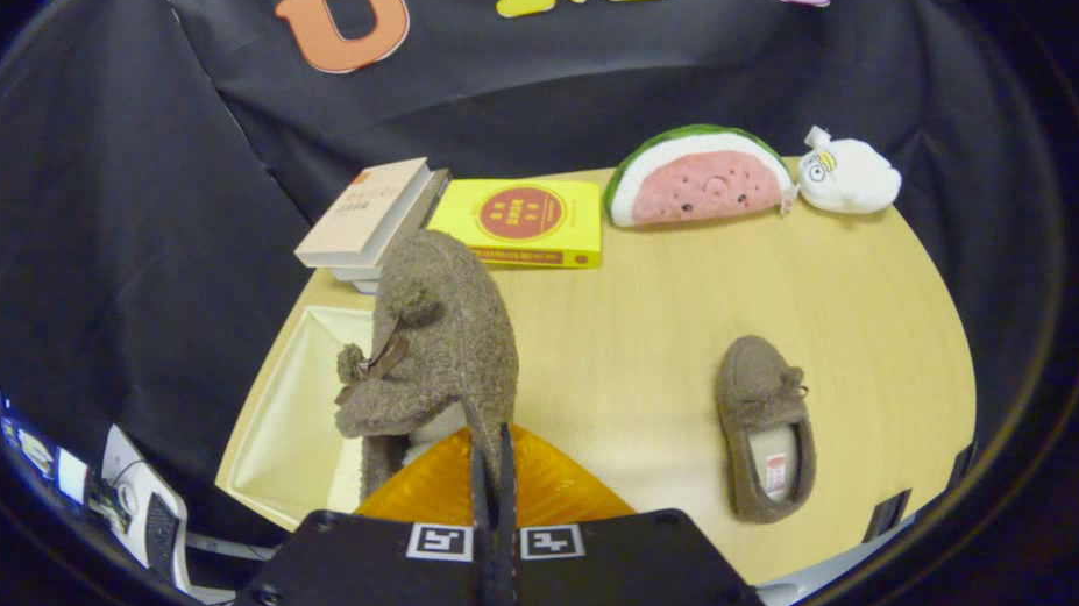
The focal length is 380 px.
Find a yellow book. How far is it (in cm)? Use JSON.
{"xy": [527, 221], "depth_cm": 56.6}
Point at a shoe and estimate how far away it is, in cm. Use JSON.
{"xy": [760, 392], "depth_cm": 25.2}
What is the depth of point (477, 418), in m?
0.121
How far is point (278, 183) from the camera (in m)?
0.931
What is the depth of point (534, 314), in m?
0.504
